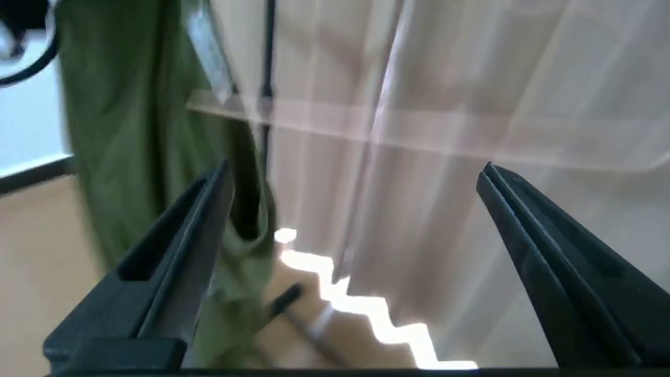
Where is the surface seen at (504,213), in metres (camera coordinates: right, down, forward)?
(0.073, 0.010, 0.143)

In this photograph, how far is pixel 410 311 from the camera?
0.972 meters

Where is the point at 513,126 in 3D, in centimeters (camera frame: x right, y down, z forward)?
(30.8, -10.9, 57.3)

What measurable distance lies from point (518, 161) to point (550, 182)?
6.1 centimetres

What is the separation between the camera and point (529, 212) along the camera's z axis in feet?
0.425

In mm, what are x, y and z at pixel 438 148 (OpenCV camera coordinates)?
(212, -84, 679)

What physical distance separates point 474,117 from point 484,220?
0.218 meters

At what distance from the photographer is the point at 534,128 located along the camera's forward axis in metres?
0.553

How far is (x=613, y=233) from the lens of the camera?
561 mm

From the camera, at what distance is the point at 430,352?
39.46 inches

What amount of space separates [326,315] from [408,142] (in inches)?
26.07

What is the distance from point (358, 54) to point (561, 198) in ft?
1.519

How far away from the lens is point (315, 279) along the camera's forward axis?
3.907ft

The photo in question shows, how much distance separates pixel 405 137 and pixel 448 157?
0.100 metres

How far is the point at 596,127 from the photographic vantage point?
502mm

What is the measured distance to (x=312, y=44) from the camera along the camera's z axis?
0.745 metres

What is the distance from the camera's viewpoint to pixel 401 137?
0.723 m
